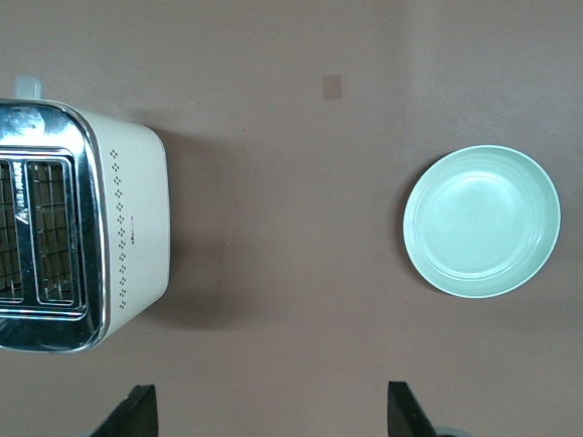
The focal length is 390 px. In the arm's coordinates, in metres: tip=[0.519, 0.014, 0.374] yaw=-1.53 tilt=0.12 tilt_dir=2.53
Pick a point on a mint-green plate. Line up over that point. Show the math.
Mint-green plate: pixel (482, 221)
Spot straight below the gripper: (312, 238)
Gap right in the picture ≈ 0.226 m
Gap up in the picture ≈ 0.023 m
Picture right, in the arm's axes = (cos(yaw), sin(yaw)) = (cos(-1.53), sin(-1.53)) = (0.041, -0.999)
Picture up, in the arm's axes = (-sin(yaw), cos(yaw)) = (0.999, 0.041)
Move = gap right × picture right + gap up × picture up = 0.226 × (0.041, -0.999) + 0.023 × (0.999, 0.041) = (0.032, -0.225) m
Goal = tip + move = (0.519, 0.014) + (0.032, -0.225) = (0.551, -0.211) m
Distance to move = √(0.032² + (-0.225)²) = 0.227 m
Already lined up (within 0.02 m)? 0.227 ≥ 0.02, so no
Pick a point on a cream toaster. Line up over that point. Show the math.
Cream toaster: pixel (69, 226)
Spot straight below the gripper: (312, 238)
Gap right in the picture ≈ -0.224 m
Gap up in the picture ≈ 0.044 m
Picture right, in the arm's axes = (cos(yaw), sin(yaw)) = (cos(-1.53), sin(-1.53)) = (0.041, -0.999)
Picture up, in the arm's axes = (-sin(yaw), cos(yaw)) = (0.999, 0.041)
Move = gap right × picture right + gap up × picture up = -0.224 × (0.041, -0.999) + 0.044 × (0.999, 0.041) = (0.035, 0.226) m
Goal = tip + move = (0.519, 0.014) + (0.035, 0.226) = (0.554, 0.240) m
Distance to move = √(0.035² + 0.226²) = 0.229 m
Already lined up (within 0.02 m)? 0.229 ≥ 0.02, so no
